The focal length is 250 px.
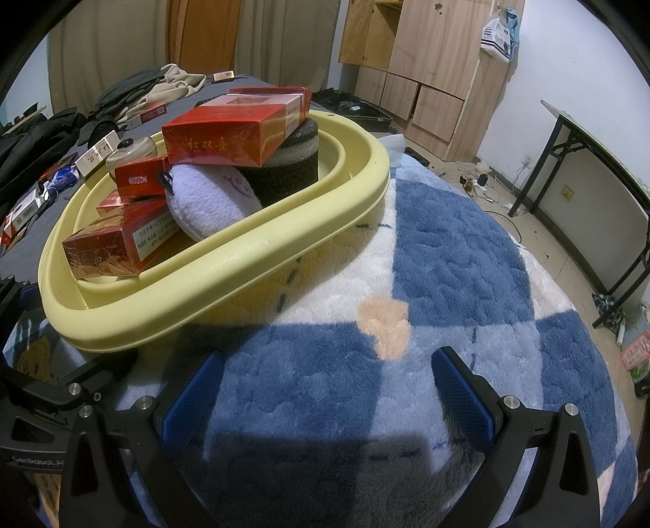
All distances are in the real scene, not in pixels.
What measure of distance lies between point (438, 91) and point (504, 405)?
5.466 feet

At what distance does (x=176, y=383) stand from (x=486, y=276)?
184mm

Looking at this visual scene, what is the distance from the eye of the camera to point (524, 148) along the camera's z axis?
1.114 m

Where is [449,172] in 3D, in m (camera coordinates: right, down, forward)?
(0.686, -0.578, 1.252)

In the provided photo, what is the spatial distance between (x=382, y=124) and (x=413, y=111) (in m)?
0.237

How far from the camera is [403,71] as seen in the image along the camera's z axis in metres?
1.205

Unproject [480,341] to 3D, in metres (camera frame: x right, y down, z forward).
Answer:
(0.086, 0.038, 0.121)

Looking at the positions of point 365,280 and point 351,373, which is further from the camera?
point 365,280

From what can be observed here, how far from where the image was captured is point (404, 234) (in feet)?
0.553

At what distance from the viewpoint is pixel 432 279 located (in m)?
0.144

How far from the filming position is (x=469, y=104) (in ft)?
3.468

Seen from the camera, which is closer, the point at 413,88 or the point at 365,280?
the point at 365,280

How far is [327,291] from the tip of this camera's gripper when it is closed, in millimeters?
28

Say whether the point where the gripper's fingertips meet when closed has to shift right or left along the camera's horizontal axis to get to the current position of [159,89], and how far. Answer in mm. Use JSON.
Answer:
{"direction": "left", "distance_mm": 369}

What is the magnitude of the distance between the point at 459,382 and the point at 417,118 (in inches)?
67.91

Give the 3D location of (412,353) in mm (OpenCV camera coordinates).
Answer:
(42, 40, 118)

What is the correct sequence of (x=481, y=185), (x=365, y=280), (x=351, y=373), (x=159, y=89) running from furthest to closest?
(x=481, y=185) → (x=159, y=89) → (x=365, y=280) → (x=351, y=373)

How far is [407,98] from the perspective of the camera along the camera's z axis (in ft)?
4.305

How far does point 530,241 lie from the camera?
0.995 metres

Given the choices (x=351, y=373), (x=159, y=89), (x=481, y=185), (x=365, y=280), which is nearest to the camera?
(x=351, y=373)

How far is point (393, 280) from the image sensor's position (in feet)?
0.471

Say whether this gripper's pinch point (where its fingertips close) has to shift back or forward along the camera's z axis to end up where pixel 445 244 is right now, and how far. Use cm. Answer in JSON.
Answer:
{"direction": "forward", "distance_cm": 3.8}

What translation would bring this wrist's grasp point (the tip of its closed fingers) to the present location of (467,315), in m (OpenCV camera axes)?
(0.079, -0.012, 0.001)

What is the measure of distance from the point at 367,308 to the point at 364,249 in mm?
43

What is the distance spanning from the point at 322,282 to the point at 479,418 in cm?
10.2

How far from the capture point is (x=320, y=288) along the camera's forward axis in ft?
0.444

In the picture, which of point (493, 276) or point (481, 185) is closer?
point (493, 276)
